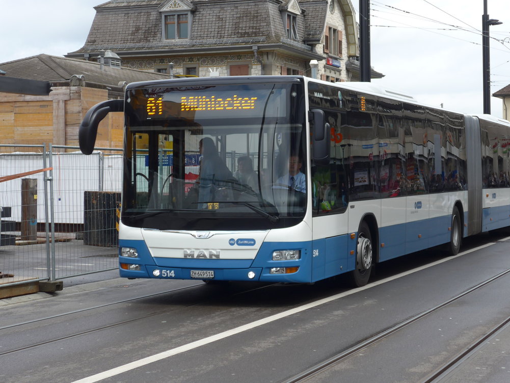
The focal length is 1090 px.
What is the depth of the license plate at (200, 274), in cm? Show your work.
Edge pixels: (190, 274), (214, 275)
Physical span ≈ 28.7 cm
Apparent span = √((214 − 190)² + (275 − 274)²) = 24 px
Distance from the camera = focal length × physical span / apparent span = 1090 × 28.7 / 24 = 1303.5 cm
